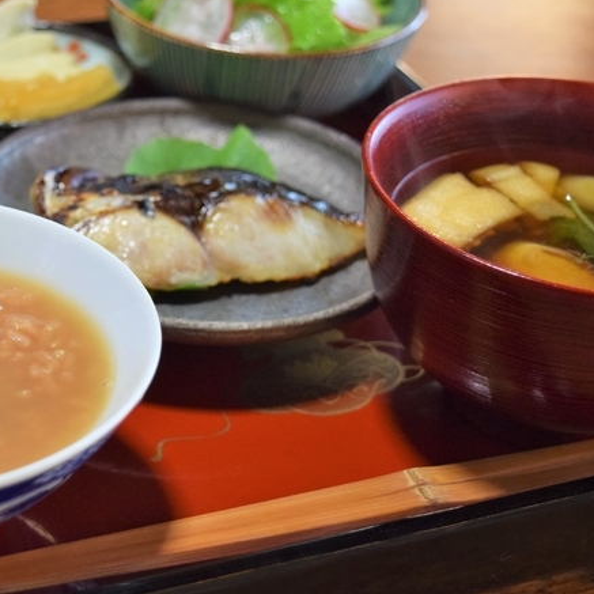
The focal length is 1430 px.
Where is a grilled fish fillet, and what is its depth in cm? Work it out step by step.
Location: (201, 224)
Edge pixels: (33, 203), (362, 246)
Apparent size = sqrt((362 - 33)**2 + (246 - 203)**2) = 332 px
Real size ~ 9.5 cm
Depth = focal length * real size / apparent size = 1430 * 9.5 / 332 = 40.9 cm
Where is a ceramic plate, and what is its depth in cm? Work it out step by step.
Location: (208, 124)
Edge pixels: (21, 132), (371, 287)
Apparent size = sqrt((371 - 21)**2 + (287 - 132)**2) = 383 px
Real size ~ 12.2 cm
Depth = focal length * real size / apparent size = 1430 * 12.2 / 383 = 45.6 cm
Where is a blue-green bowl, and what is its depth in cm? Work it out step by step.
Location: (253, 68)
Edge pixels: (112, 25), (394, 63)
Apparent size = sqrt((394 - 112)**2 + (63 - 25)**2) = 285 px
Real size ~ 9.7 cm
Depth = focal length * real size / apparent size = 1430 * 9.7 / 285 = 48.7 cm
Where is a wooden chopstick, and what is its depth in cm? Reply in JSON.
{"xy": [205, 532], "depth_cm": 32.5}
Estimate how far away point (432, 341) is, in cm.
34.3
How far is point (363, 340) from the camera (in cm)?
39.3
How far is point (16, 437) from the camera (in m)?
0.31
